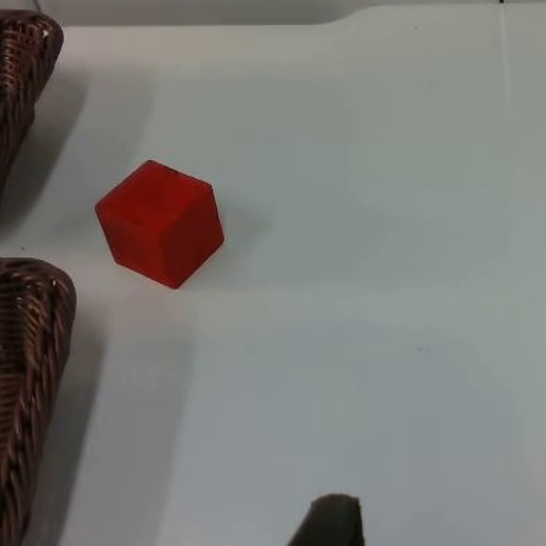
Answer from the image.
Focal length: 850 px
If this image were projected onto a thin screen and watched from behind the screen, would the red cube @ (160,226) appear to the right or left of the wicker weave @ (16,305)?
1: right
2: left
2
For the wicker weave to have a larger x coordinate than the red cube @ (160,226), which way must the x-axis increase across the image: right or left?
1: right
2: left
2
